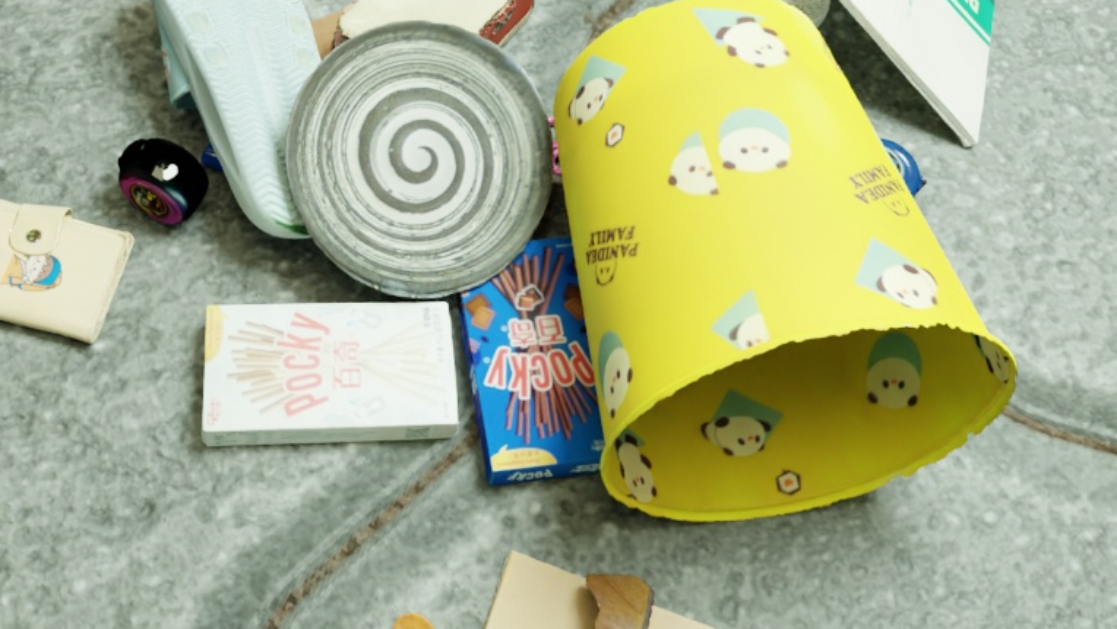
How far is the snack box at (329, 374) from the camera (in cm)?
84.2
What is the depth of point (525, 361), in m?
0.845
